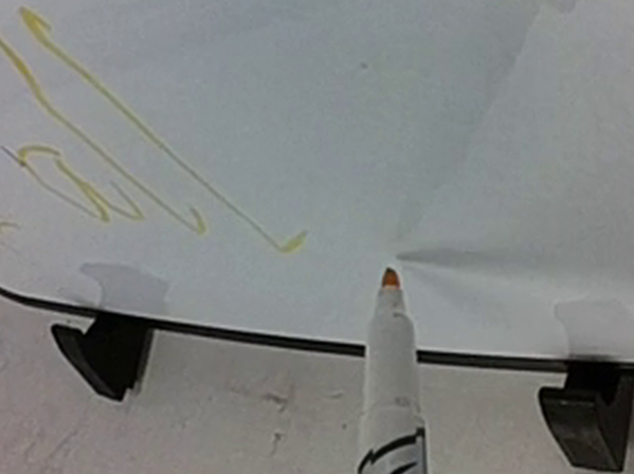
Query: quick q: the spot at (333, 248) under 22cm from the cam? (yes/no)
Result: yes
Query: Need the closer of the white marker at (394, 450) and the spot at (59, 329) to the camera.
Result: the white marker at (394, 450)
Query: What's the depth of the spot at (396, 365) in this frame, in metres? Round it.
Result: 0.12m
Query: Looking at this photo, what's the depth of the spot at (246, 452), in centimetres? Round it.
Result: 23cm
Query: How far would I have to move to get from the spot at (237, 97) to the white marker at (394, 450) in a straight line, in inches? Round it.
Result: 2in
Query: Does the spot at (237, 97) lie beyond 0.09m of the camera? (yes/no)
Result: yes
